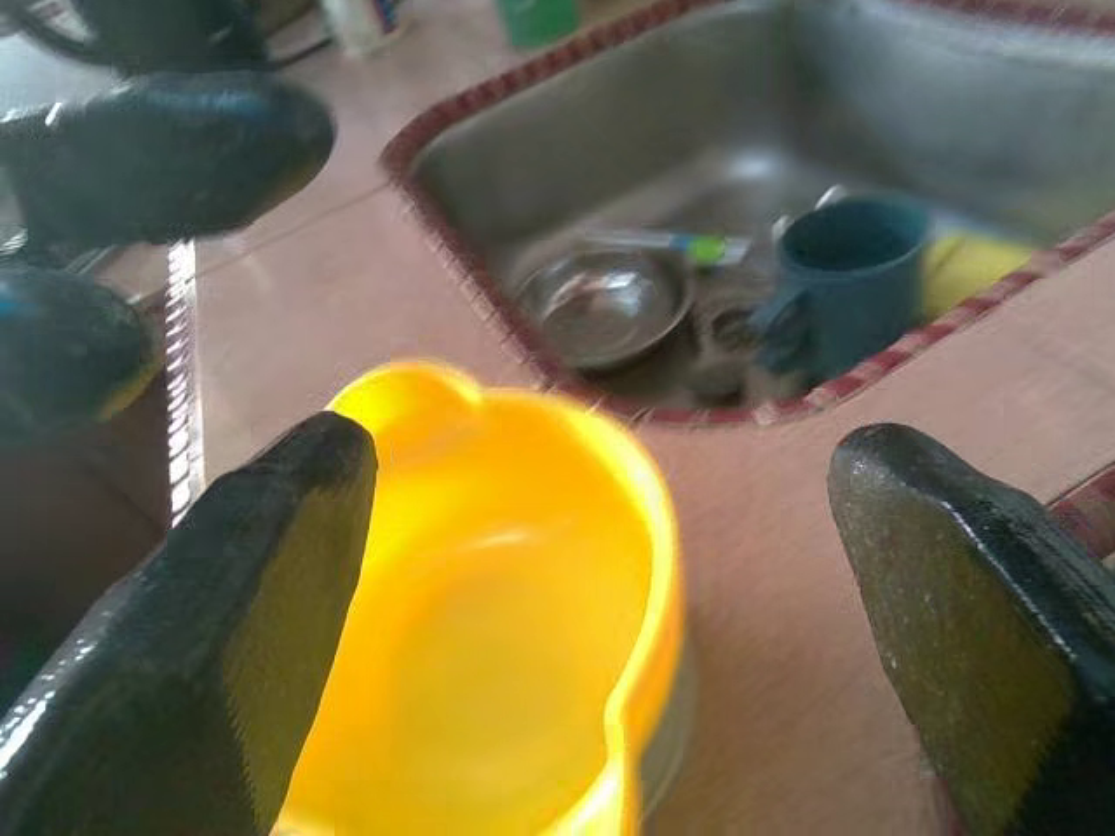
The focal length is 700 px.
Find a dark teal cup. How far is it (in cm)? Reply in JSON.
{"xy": [845, 300], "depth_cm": 37.8}
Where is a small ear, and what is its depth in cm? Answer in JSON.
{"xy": [164, 723], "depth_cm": 5.4}
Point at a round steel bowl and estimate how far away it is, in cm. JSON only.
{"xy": [605, 305], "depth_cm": 55.3}
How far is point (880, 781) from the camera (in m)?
0.153
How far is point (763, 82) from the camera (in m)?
0.559
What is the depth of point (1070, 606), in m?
0.060
